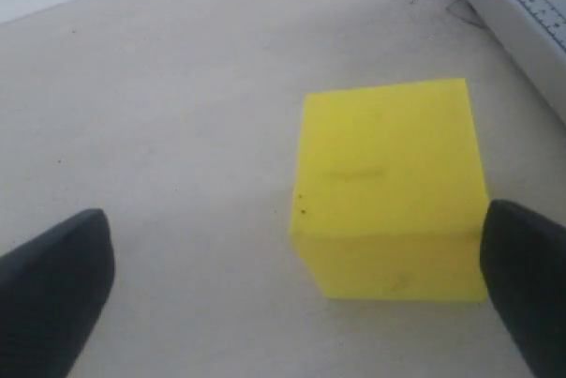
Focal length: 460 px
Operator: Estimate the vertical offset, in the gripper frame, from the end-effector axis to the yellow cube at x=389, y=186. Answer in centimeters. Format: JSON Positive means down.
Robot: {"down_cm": -0.4}
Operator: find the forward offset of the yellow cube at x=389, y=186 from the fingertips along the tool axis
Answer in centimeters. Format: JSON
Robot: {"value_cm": 3.1}
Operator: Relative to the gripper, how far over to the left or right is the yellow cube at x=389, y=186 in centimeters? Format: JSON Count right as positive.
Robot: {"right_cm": 2.7}
